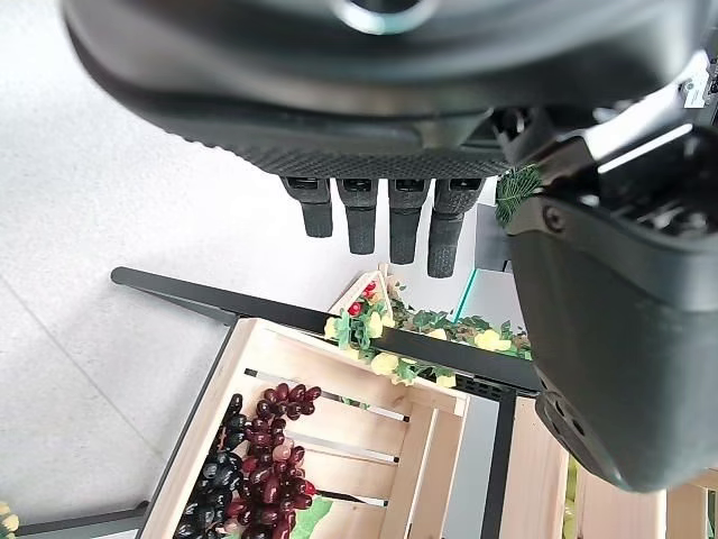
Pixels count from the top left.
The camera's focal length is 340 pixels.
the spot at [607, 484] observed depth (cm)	25.4
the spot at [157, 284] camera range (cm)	57.1
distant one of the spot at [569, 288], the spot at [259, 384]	spot at [259, 384]
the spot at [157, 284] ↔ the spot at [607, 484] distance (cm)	64.0
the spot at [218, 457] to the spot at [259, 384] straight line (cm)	8.6
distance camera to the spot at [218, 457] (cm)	38.1
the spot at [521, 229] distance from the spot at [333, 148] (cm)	4.1
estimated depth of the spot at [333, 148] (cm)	6.2
